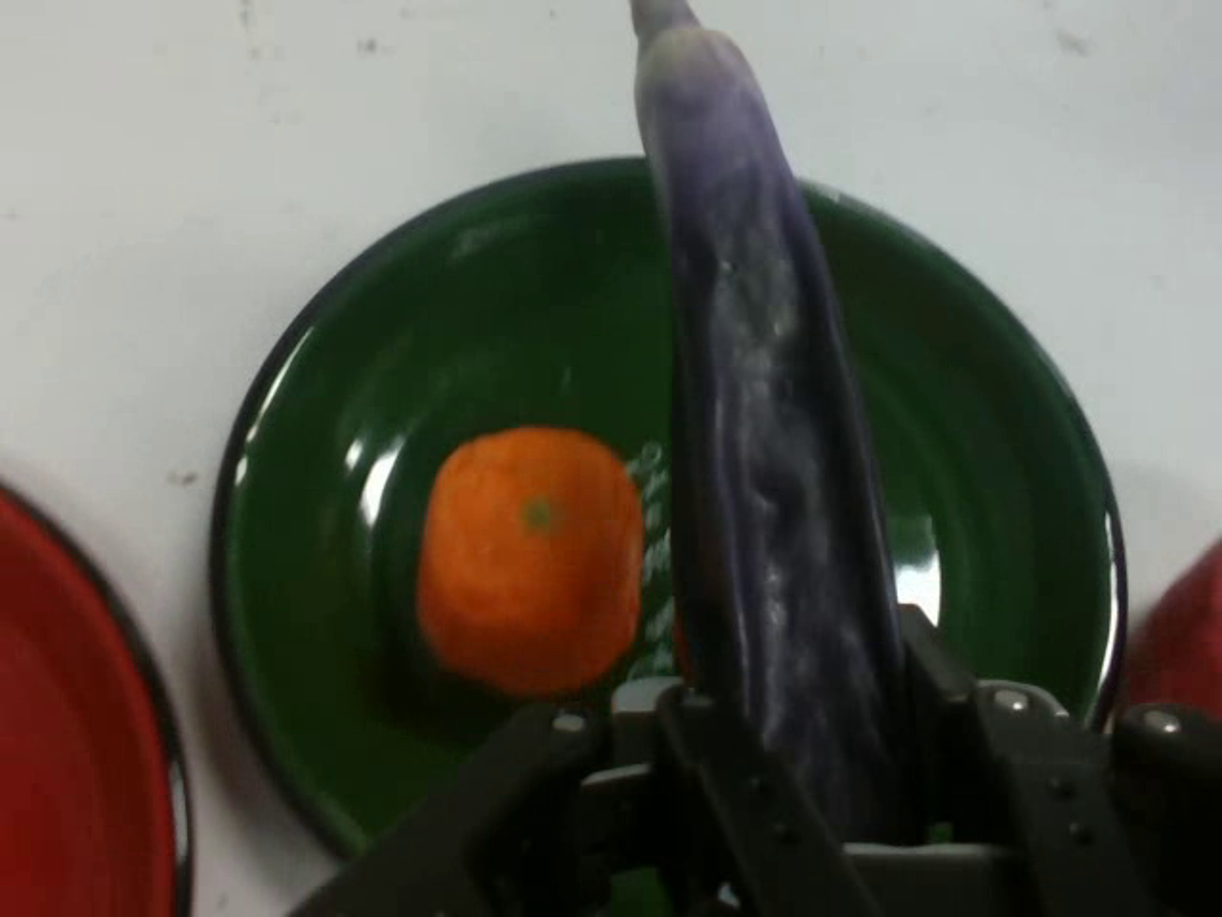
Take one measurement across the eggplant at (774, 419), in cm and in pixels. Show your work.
Real size: about 2.8 cm
Opposite edges: (673, 435), (862, 407)
Size in the image = sqrt((862 - 673)^2 + (435 - 407)^2) = 191 px
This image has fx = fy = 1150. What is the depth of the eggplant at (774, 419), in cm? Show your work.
Distance from the camera = focal length * real size / size in the image = 1150 * 2.8 / 191 = 16.9 cm
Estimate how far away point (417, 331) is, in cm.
31.9
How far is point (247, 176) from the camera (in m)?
0.360
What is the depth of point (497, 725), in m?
0.281
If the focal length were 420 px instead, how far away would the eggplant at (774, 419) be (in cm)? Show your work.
Distance from the camera = focal length * real size / size in the image = 420 * 2.8 / 191 = 6.2 cm
